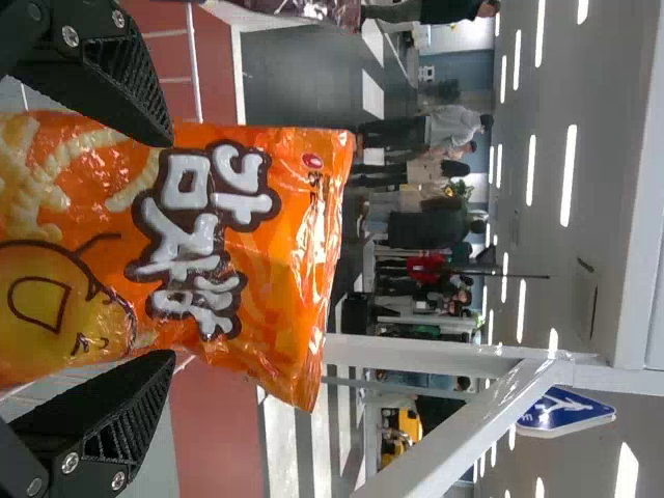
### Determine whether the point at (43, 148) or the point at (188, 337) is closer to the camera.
The point at (43, 148).

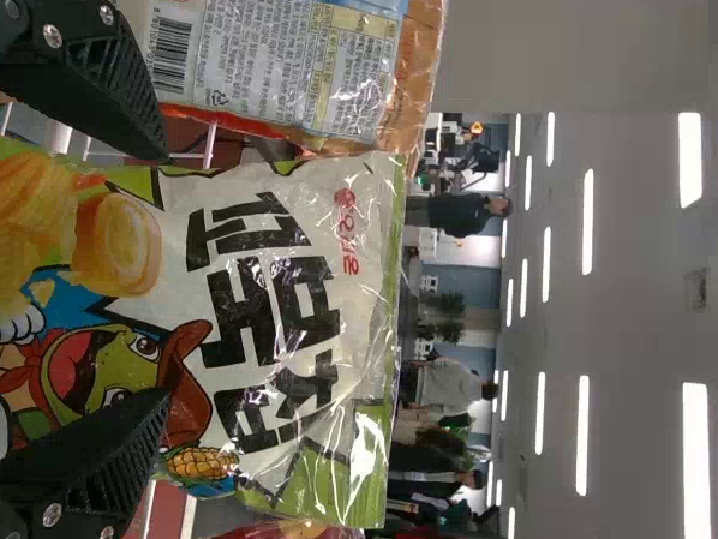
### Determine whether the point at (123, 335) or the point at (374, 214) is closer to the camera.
The point at (123, 335).

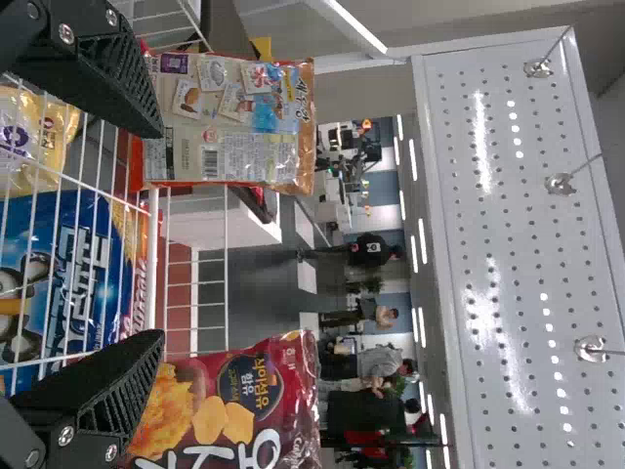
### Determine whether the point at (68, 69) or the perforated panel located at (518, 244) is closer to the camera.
The point at (68, 69).

